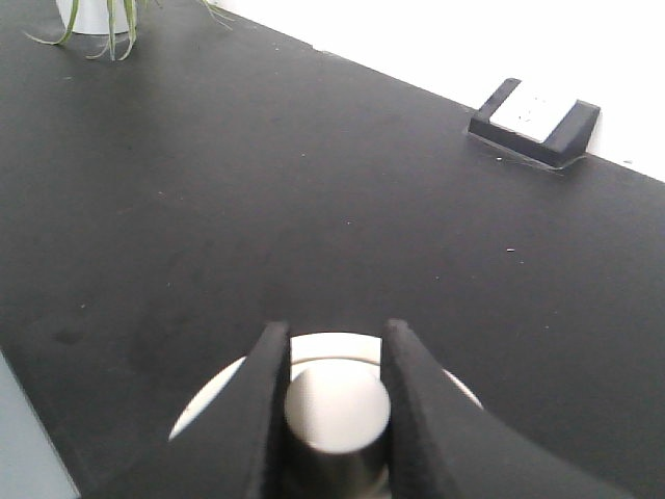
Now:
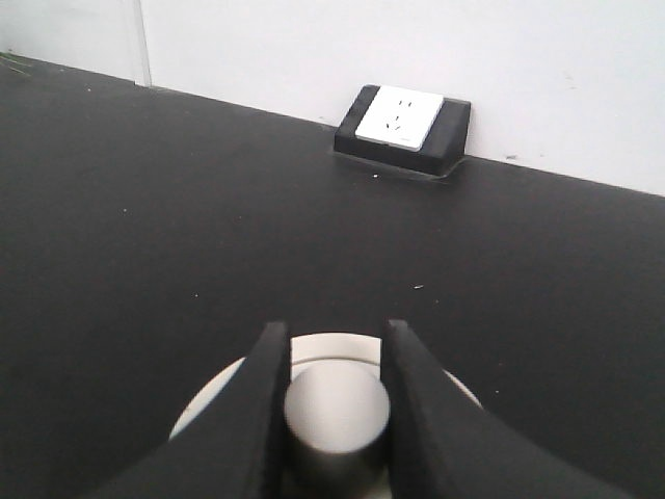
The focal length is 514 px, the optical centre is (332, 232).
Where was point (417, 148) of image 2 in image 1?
[541, 140]
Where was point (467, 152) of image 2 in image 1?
[588, 150]
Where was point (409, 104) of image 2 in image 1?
[544, 101]
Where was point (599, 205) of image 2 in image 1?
out of view
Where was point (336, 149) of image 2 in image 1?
[470, 130]
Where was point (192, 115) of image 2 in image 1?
[355, 83]
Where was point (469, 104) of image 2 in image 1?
[598, 109]
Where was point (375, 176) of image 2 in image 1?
[499, 159]
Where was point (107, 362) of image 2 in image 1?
[291, 252]
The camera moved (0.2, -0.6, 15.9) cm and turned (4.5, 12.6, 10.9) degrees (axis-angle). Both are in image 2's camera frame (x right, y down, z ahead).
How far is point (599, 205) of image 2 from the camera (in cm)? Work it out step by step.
In image 1: out of view, so can't triangulate
Depth ≈ 55.0 cm
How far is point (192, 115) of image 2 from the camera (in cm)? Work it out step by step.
In image 1: (355, 83)
Lens distortion: small
With the camera's turn undone = (355, 83) rotated by (-4.5, -12.6, -10.9) degrees = (217, 132)
Disparity in x = 217 - 192 = 25 px
Pixels from centre = 217 - 332 = -115 px
Depth = (focal length · move right - pixels from centre · move ahead) / disparity = (514 · 0.2 - (-115) · 15.9) / 25 = (102.8 - (-1828.5)) / 25 = 1931.3 / 25 = 77.3 cm
